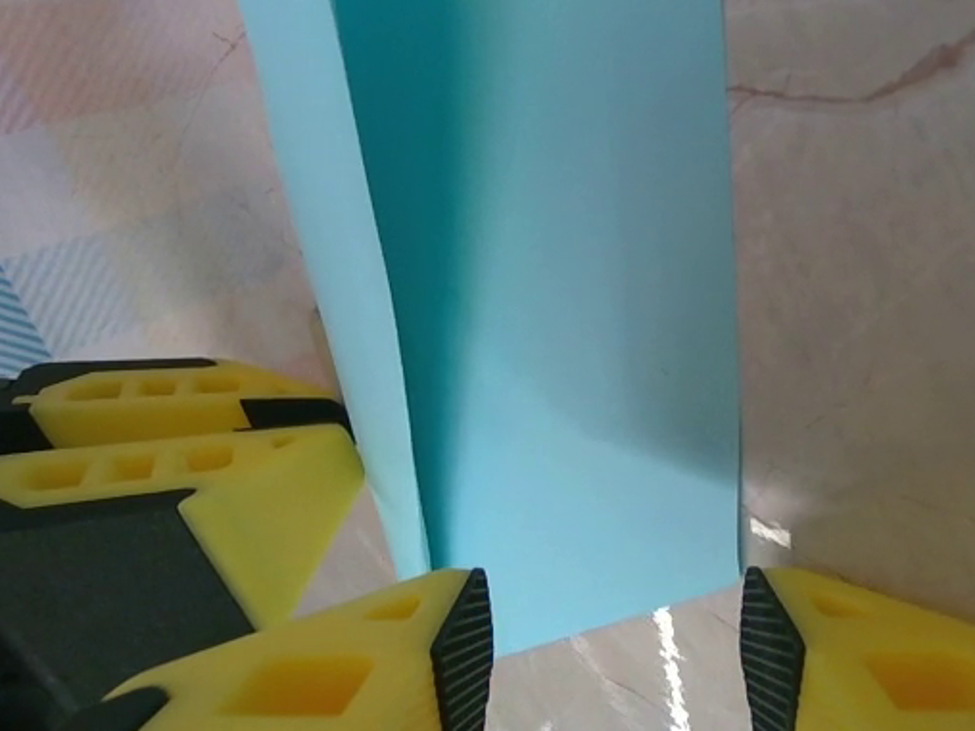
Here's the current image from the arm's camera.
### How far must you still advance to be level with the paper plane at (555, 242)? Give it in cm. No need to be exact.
2 cm

